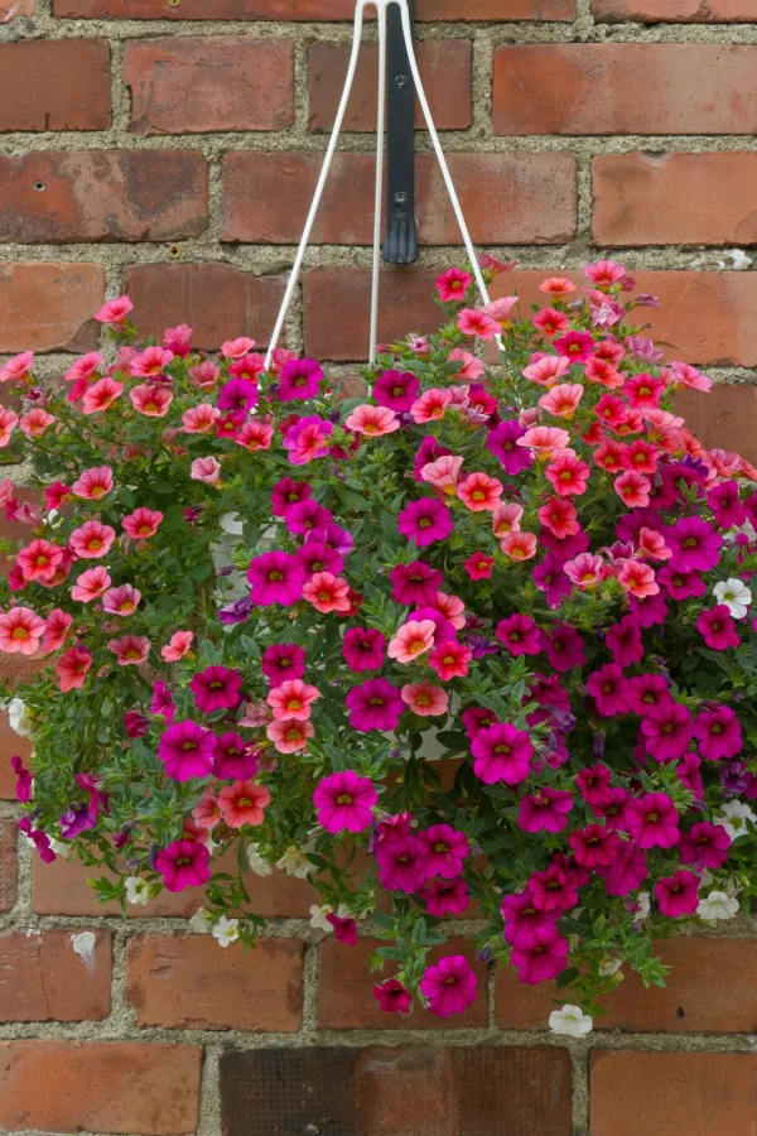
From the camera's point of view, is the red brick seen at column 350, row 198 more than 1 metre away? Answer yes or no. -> yes
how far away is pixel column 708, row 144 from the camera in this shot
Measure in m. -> Looks like 1.237 metres.
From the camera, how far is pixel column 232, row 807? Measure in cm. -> It's about 97.2 centimetres away.
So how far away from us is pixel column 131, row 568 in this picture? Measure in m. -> Depth: 1.038 metres.
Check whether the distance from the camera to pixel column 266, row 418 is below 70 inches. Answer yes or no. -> yes
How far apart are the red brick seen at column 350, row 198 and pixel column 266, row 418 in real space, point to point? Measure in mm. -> They're about 270 millimetres apart.
